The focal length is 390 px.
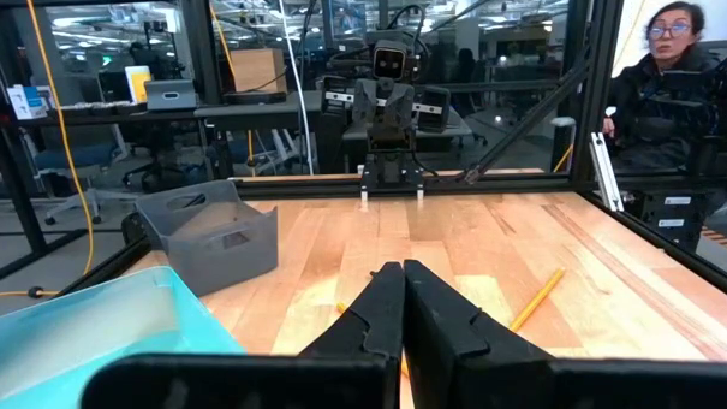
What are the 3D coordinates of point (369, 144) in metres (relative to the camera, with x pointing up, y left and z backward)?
(0.113, -0.012, -0.744)

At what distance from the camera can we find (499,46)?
3.23 metres

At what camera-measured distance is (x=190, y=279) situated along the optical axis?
0.43 metres

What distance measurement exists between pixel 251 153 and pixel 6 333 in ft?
7.37

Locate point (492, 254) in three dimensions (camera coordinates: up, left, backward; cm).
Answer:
(-6.7, -17.3, -51.9)

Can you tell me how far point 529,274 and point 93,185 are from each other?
402.6cm

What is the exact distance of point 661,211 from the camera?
2.378ft

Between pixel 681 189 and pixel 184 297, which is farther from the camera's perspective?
pixel 681 189

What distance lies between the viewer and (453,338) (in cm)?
6.3

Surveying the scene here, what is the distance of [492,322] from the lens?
0.07 m

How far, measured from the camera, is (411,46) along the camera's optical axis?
582mm

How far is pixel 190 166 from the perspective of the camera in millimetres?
3650

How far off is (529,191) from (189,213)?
608 millimetres

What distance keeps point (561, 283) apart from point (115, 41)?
11.359 ft

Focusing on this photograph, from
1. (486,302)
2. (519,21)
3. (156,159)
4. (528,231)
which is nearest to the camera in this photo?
(486,302)

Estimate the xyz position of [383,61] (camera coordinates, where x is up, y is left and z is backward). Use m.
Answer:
(0.212, -0.031, -0.583)

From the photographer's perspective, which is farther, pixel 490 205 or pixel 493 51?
pixel 493 51

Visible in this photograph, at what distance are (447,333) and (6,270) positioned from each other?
339.7cm

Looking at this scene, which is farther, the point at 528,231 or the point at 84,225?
the point at 84,225

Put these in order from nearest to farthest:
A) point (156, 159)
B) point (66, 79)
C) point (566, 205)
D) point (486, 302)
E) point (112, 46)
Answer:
point (486, 302), point (566, 205), point (66, 79), point (112, 46), point (156, 159)

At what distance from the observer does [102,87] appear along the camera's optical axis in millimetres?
2406

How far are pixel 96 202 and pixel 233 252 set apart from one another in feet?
11.89

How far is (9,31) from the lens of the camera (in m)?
2.58
